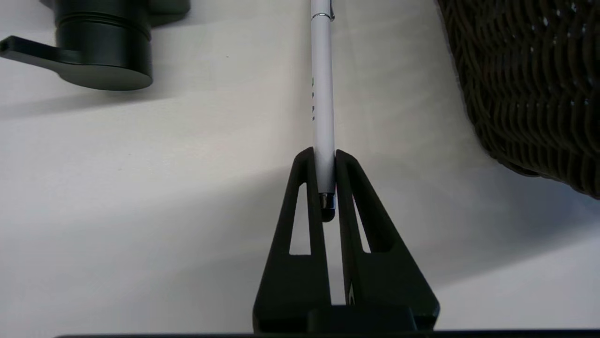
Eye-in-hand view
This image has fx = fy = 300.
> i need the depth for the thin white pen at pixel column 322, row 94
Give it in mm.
The thin white pen at pixel column 322, row 94 sits about 135 millimetres away.
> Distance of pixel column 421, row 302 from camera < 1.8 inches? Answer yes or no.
No
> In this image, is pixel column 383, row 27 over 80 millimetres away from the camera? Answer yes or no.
Yes
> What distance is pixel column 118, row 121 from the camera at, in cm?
Roughly 13.7 centimetres from the viewpoint.
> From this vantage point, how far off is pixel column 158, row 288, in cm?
The depth is 14.0 centimetres.
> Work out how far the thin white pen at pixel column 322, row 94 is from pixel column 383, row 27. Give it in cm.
About 6.4 centimetres.
